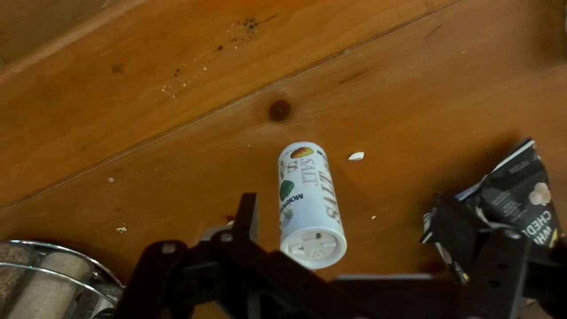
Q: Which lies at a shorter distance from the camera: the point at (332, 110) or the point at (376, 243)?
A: the point at (332, 110)
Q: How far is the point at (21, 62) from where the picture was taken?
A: roughly 21.8 cm
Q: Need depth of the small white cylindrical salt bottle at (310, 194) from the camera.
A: roughly 21.5 cm
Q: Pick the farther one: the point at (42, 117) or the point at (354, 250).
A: the point at (354, 250)
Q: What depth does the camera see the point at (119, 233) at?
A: roughly 31.8 cm
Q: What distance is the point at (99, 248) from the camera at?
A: roughly 33.0 cm
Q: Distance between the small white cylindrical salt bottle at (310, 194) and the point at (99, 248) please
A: roughly 24.4 cm
